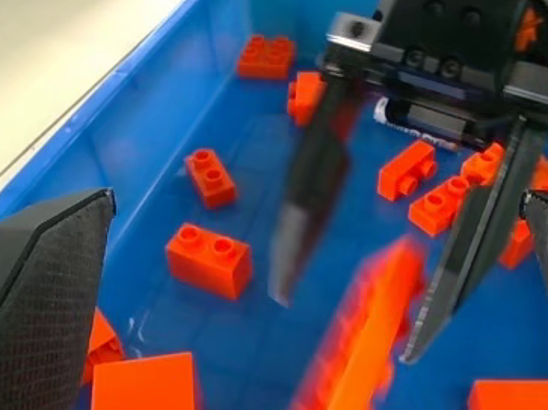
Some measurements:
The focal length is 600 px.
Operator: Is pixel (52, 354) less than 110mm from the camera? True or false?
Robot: true
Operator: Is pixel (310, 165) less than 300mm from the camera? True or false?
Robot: true
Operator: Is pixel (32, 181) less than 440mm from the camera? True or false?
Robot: true
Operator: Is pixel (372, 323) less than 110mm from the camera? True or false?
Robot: false
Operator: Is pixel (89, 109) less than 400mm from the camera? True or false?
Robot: true
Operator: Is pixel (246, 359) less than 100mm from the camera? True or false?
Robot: false
